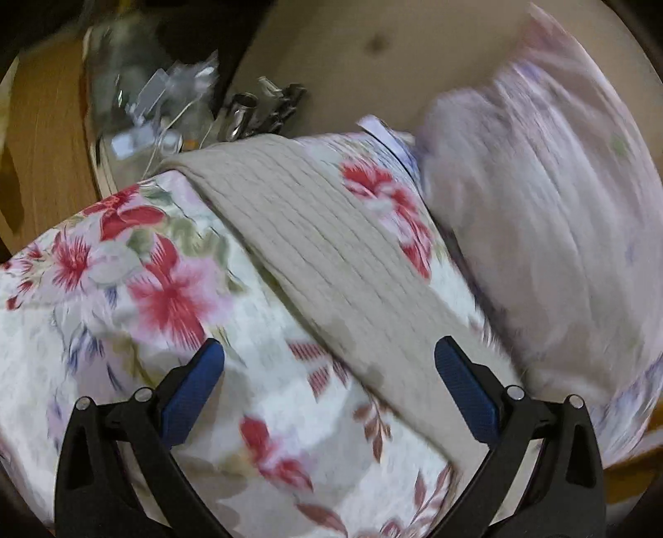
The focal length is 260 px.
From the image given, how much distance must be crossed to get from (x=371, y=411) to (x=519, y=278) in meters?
0.221

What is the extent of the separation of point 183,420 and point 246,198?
120mm

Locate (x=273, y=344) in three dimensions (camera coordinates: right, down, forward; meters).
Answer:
(-0.029, 0.037, 0.125)

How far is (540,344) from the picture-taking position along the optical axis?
0.251 meters

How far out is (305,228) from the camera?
15.5 centimetres

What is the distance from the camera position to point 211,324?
10.9 cm

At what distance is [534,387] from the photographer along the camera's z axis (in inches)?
11.18

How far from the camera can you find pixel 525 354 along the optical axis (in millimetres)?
275

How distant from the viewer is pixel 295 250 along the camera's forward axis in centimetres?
14.6

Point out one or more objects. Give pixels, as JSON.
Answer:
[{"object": "floral bedspread", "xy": [104, 298]}]

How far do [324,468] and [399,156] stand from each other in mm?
300

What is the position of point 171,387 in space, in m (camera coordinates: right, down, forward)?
(-0.053, 0.038, 0.066)

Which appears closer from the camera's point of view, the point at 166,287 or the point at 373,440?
the point at 166,287

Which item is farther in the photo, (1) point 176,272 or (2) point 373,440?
(2) point 373,440

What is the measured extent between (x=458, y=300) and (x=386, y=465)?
0.175 meters

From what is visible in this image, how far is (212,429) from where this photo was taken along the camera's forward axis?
91 mm

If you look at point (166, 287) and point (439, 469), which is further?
point (439, 469)

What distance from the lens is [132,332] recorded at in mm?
84
